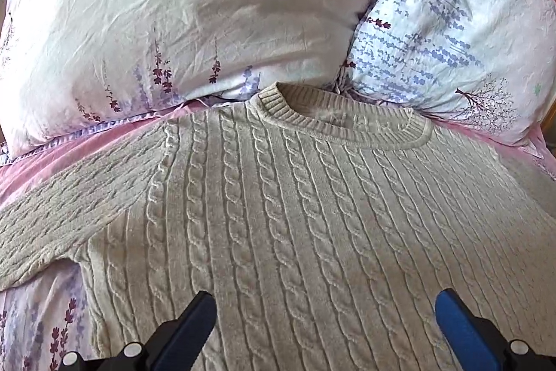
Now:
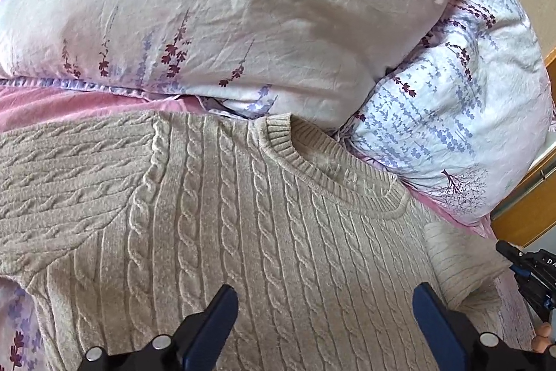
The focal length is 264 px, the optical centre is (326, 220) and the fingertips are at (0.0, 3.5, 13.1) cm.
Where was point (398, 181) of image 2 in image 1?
[417, 114]
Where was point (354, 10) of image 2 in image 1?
out of view
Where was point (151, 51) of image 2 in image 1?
[143, 79]
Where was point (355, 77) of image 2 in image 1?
[324, 31]
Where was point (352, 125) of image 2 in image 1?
[346, 75]
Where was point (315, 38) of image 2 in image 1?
[266, 15]
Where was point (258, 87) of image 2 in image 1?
[241, 72]
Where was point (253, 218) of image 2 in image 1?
[254, 172]
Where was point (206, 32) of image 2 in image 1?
[177, 49]
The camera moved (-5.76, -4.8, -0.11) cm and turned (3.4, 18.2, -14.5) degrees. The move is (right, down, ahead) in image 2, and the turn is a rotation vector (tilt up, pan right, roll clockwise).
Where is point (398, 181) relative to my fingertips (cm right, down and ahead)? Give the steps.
Same point in image 1: (417, 114)
Lens distortion: too large to triangulate
Depth by eye ≈ 35.7 cm
Right of the camera ≈ 10.1 cm
Down from the camera ≈ -5.4 cm
From the fingertips = (right, down, depth) - fingertips = (10.1, -5.4, 35.7) - (0.0, 3.5, 13.1) = (10.1, -8.9, 22.6) cm
Is that point where the fingertips would close? no
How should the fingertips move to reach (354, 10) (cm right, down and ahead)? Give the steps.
Same point in image 1: out of view, so can't triangulate
Depth by eye ≈ 17.3 cm
Right of the camera ≈ 2.4 cm
Down from the camera ≈ -18.0 cm
From the fingertips = (right, down, depth) - fingertips = (2.4, -18.0, 17.3) - (0.0, 3.5, 13.1) = (2.4, -21.5, 4.2) cm
Is that point where the fingertips would close? no
